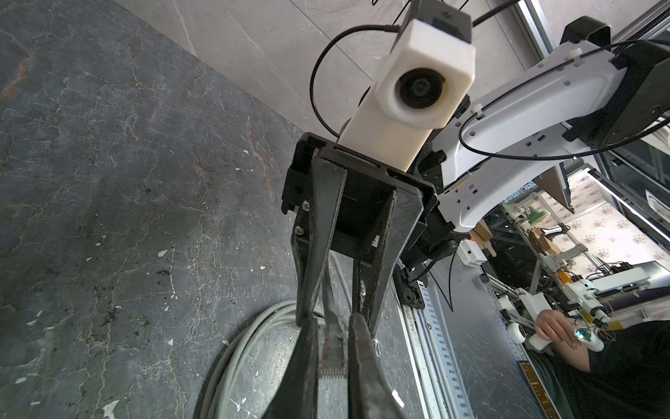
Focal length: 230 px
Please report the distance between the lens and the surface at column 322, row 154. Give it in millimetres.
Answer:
141
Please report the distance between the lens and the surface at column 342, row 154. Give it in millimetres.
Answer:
149
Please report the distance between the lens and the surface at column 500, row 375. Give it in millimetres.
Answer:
515
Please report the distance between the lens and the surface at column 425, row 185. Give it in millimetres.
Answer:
163
